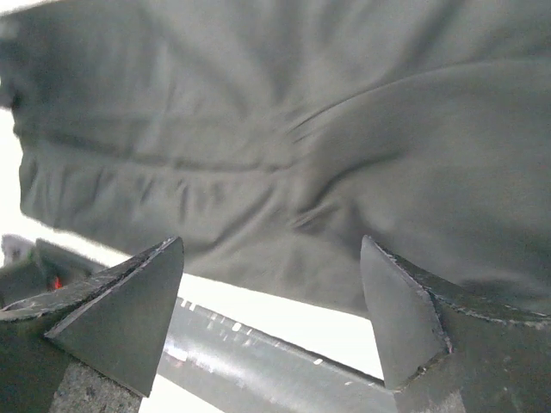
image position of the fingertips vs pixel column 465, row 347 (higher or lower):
higher
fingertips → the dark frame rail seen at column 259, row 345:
17.6 cm
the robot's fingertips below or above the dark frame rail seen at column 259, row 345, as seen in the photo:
above
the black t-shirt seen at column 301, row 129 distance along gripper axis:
9.5 cm
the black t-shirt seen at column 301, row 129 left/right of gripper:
right
